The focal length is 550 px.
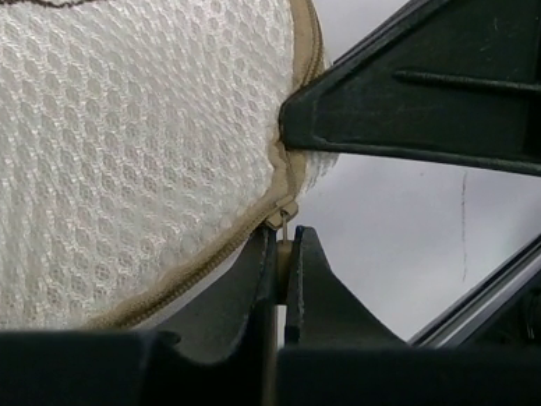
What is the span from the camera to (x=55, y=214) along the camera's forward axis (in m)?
0.12

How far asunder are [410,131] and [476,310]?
0.27 meters

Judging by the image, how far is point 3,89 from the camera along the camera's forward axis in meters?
0.12

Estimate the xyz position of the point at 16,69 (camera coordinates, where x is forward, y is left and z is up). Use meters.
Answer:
(0.116, 0.053, 0.028)

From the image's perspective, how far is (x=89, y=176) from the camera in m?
0.12

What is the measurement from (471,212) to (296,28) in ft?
1.03

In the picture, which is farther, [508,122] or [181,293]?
[508,122]

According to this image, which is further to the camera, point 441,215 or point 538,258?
point 538,258

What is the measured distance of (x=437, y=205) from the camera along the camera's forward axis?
0.40 m

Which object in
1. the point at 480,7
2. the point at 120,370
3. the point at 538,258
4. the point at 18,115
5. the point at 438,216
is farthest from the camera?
the point at 538,258

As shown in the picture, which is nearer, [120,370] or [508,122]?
[120,370]

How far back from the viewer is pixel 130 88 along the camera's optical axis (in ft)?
0.42

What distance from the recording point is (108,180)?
0.12m

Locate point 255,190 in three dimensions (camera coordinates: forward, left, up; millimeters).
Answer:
(137, 3, 3)

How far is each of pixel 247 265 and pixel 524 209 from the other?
0.41 metres

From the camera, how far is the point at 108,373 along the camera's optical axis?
34 millimetres

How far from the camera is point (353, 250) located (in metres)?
0.35

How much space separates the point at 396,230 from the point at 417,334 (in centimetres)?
7.0

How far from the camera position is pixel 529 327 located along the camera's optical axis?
38.8cm

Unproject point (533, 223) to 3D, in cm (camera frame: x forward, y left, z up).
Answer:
(45.4, -22.6, -1.8)

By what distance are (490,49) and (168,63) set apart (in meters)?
0.09

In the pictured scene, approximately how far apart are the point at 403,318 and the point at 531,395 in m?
0.34

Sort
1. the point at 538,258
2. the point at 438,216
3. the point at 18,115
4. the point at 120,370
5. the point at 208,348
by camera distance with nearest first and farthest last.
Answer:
the point at 120,370 → the point at 208,348 → the point at 18,115 → the point at 438,216 → the point at 538,258
